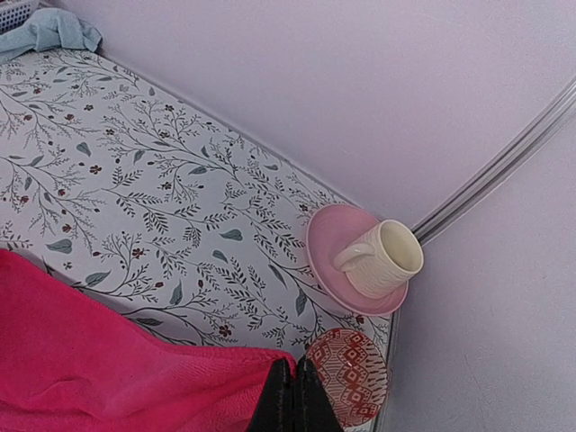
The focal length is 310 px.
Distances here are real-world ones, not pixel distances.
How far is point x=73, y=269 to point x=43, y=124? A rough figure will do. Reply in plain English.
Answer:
The 3D distance between point x=73, y=269 and point x=43, y=124 comes to 25 centimetres.
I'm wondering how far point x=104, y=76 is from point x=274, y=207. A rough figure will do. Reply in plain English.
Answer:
From point x=274, y=207 to point x=104, y=76 it is 41 centimetres.
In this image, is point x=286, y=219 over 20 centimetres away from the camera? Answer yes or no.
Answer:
yes
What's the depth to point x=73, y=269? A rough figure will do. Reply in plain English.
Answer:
Seen from the camera, point x=73, y=269 lies at a depth of 28 centimetres.
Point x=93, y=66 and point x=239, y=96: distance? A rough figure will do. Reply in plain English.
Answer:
The distance separating point x=93, y=66 and point x=239, y=96 is roughly 31 centimetres.
